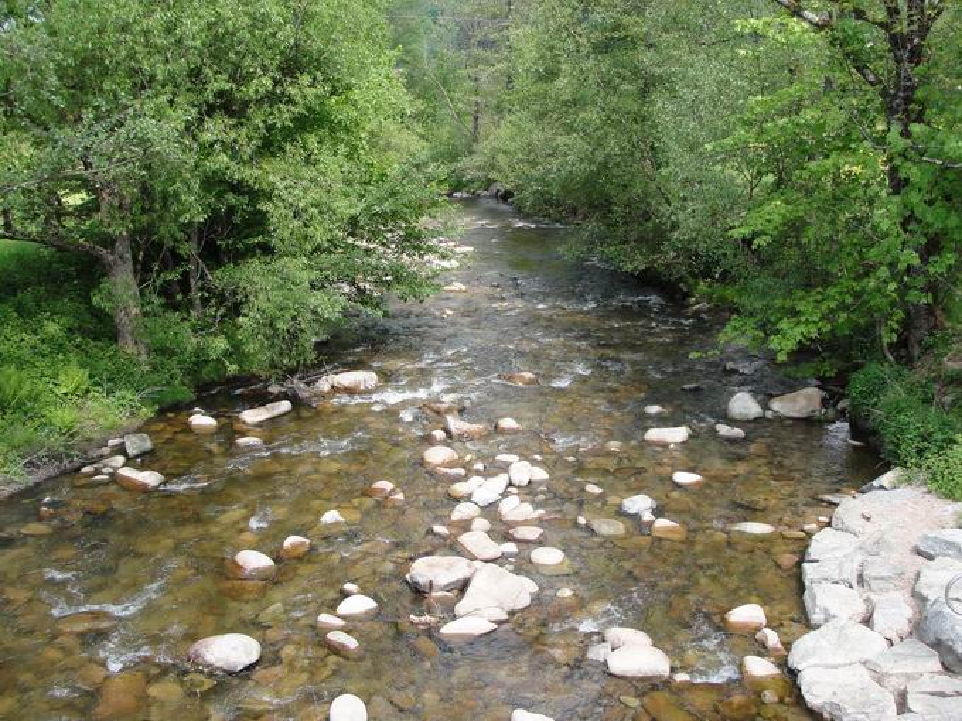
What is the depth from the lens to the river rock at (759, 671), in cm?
687.9
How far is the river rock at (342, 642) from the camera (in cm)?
732.8
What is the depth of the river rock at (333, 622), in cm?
767.2
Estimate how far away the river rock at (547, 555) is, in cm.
879.7
